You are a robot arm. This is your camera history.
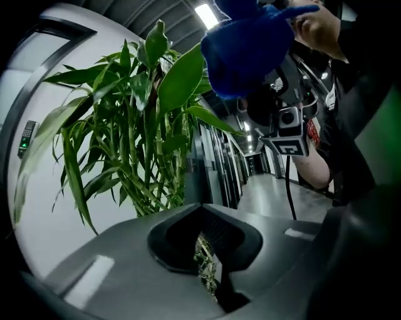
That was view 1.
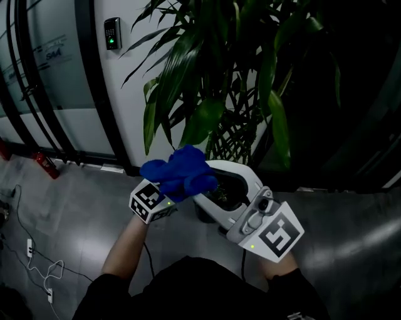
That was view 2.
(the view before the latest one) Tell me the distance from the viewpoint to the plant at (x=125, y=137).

23.8 cm

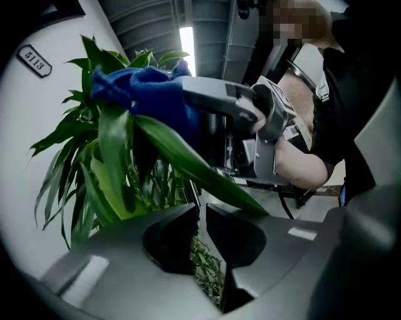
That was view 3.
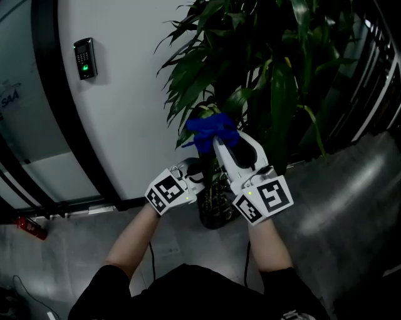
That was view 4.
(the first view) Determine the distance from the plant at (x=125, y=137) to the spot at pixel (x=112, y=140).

4.8 cm

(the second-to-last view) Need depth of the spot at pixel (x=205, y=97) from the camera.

10.1 cm

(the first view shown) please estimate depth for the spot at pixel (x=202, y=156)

146.9 cm

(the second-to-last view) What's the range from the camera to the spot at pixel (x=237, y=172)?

13.5 cm

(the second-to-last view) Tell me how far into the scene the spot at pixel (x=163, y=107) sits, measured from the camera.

9.0 cm

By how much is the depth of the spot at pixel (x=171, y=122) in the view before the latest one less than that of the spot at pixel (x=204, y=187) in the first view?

133.1 cm

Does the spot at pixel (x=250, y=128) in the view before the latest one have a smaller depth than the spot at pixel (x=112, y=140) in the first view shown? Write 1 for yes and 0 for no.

1

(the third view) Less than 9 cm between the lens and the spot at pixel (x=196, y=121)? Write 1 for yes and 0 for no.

0

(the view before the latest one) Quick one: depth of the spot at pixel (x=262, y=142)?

11.4 cm

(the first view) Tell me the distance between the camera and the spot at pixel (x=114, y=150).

23.0 cm

